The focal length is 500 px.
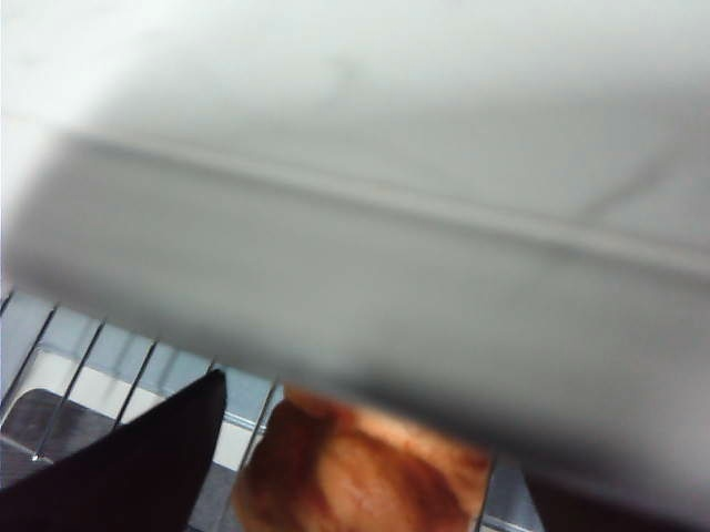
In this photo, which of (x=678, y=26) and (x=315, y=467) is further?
(x=678, y=26)

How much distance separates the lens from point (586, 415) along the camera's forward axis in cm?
12.4

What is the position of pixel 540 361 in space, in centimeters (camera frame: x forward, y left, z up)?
(13.4, -4.7, -2.6)

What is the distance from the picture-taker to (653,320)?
138mm

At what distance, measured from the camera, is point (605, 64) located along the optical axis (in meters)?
0.155

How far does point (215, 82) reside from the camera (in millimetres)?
192

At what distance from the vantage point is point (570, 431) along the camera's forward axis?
0.292 ft

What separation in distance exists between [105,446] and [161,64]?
0.159 metres

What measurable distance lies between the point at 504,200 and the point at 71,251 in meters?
0.168

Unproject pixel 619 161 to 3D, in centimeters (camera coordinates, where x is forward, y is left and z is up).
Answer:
(15.8, -8.0, 3.2)

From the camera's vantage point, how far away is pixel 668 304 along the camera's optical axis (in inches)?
5.54

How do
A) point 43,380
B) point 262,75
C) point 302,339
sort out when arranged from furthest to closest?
point 43,380, point 262,75, point 302,339

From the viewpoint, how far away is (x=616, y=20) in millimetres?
153

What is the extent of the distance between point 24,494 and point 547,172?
154mm

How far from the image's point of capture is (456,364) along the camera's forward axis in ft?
0.452

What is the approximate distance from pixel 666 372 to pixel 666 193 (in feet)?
0.188

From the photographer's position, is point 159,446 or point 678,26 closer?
point 159,446
